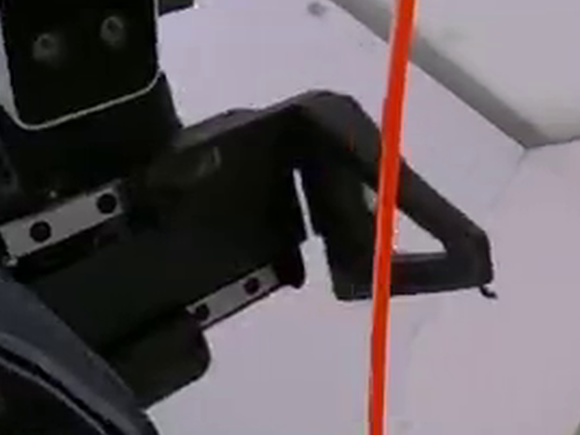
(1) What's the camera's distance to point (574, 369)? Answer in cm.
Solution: Estimated at 63.9 cm.
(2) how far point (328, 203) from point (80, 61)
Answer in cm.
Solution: roughly 8.6 cm
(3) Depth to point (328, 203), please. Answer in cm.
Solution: 26.9 cm or so.
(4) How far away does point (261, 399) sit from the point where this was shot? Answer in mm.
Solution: Maybe 931 mm.
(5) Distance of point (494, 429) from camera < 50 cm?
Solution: no
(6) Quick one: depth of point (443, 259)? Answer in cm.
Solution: It's about 22.6 cm away.
